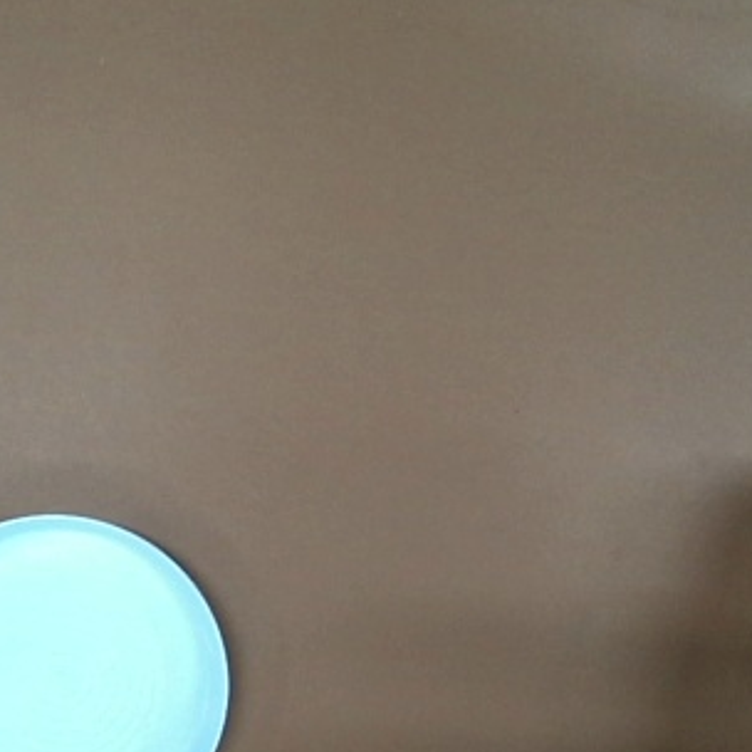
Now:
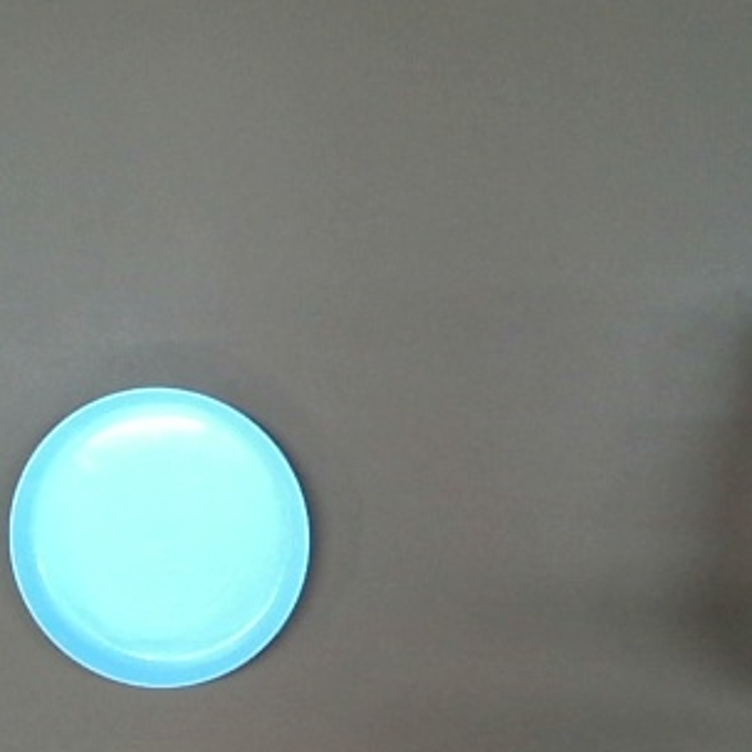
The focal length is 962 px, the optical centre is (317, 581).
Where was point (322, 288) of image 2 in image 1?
[262, 417]
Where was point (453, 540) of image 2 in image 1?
[387, 703]
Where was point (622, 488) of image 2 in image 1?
[572, 659]
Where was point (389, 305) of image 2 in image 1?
[335, 442]
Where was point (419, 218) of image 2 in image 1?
[373, 352]
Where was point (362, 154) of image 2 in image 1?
[317, 278]
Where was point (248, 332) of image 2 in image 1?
[176, 459]
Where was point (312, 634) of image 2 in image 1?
out of view
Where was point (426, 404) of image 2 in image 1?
[368, 553]
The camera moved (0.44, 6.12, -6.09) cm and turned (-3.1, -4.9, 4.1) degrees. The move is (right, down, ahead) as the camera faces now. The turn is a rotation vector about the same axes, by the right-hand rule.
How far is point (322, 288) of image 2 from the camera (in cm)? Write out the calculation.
In image 1: (262, 417)
Lens distortion: small
Corrected for the turn = (262, 417) rotated by (3.1, 4.9, -4.1) degrees = (331, 365)
Shift in y = 365 − 288 = 77 px
Pixels from centre = 365 − 581 = -216 px
Depth = (focal length × move down − pixels from centre × move ahead) ÷ shift = (962 × 6.12 − (-216) × (-6.09)) ÷ 77 = (5887.44 − 1315.44) ÷ 77 = 4572 ÷ 77 = 59.4 cm
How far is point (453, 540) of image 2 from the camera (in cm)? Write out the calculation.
In image 1: (387, 703)
Lens distortion: small
Corrected for the turn = (387, 703) rotated by (3.1, 4.9, -4.1) degrees = (477, 643)
Shift in y = 643 − 540 = 103 px
Pixels from centre = 643 − 581 = 62 px
Depth = (focal length × move down − pixels from centre × move ahead) ÷ shift = (962 × 6.12 − 62 × (-6.09)) ÷ 103 = (5887.44 − (-377.58)) ÷ 103 = 6265.02 ÷ 103 = 60.8 cm
